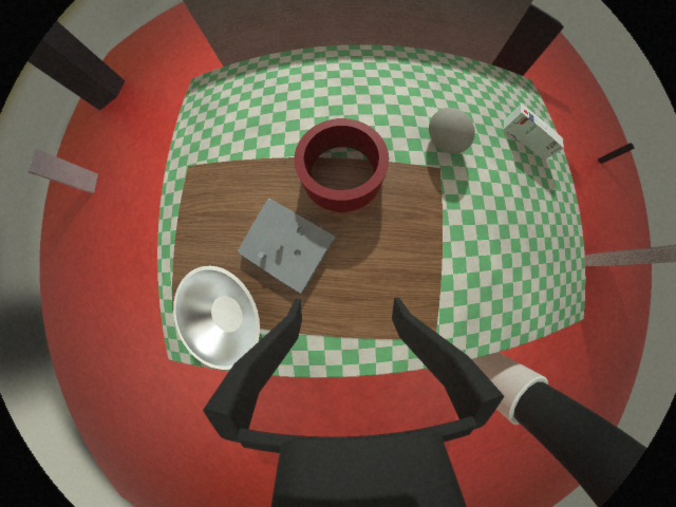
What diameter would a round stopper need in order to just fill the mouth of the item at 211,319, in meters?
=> 0.111
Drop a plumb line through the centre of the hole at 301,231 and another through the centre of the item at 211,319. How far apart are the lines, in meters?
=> 0.140
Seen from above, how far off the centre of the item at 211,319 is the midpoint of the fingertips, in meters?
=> 0.151
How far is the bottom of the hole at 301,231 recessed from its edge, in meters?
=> 0.004
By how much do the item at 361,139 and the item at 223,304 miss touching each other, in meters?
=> 0.115
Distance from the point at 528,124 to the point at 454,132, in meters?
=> 0.162
